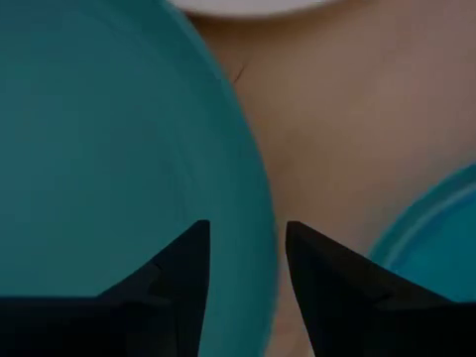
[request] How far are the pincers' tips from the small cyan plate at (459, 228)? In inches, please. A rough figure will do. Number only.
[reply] 4
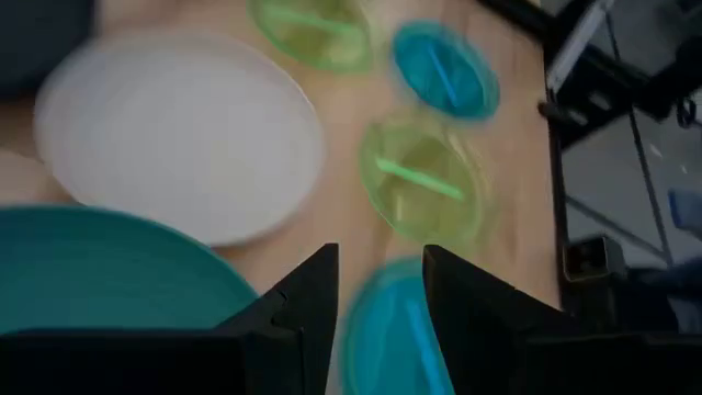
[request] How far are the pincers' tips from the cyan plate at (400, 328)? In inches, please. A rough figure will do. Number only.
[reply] 7
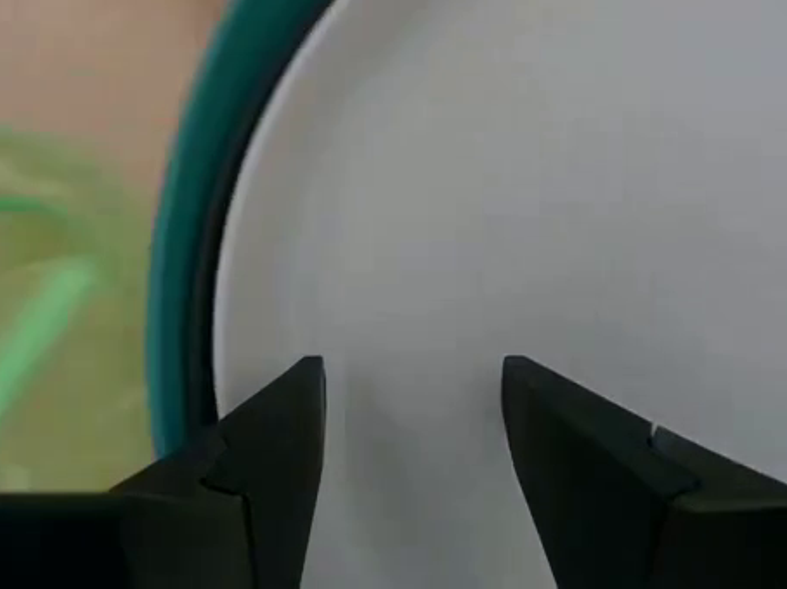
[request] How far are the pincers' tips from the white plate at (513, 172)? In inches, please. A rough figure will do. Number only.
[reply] 2
